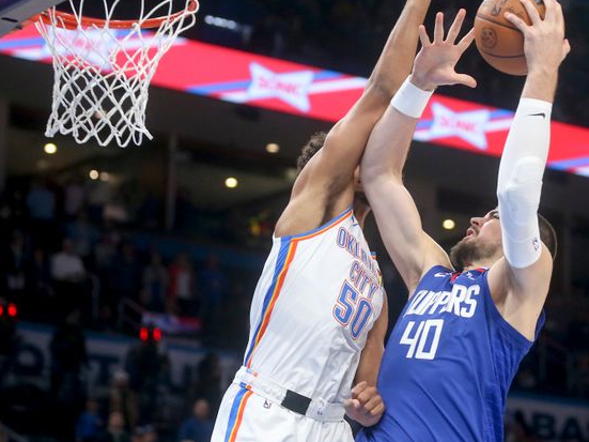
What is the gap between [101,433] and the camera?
38.8 feet

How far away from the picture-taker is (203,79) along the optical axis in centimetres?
1387

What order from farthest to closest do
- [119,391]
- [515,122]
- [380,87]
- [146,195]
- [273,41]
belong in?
[146,195], [273,41], [119,391], [380,87], [515,122]

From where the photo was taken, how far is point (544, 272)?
12.7 ft

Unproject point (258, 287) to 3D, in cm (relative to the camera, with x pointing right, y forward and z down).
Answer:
(-13, 445, 24)

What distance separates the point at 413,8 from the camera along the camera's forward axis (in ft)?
14.5

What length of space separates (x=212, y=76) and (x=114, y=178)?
567 centimetres

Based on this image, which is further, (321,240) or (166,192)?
(166,192)

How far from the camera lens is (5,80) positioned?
1664 centimetres

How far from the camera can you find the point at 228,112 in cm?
1787

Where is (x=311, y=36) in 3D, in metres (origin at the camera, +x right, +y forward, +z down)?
(0.25, 17.52, -2.65)

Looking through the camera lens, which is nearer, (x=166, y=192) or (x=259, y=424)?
(x=259, y=424)

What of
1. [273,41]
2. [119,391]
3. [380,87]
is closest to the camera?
[380,87]

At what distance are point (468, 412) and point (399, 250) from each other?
29.3 inches

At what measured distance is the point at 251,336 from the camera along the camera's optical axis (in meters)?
4.35

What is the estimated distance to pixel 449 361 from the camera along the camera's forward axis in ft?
13.0

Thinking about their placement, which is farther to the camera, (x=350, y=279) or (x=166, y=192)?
(x=166, y=192)

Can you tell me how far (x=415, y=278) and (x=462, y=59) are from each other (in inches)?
575

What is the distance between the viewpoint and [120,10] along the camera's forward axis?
844 centimetres

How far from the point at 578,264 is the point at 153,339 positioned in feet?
39.0

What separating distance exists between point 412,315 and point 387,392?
0.91ft

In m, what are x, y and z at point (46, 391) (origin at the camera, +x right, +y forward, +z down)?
(-2.70, 13.26, 1.85)

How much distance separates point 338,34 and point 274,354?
45.4 ft
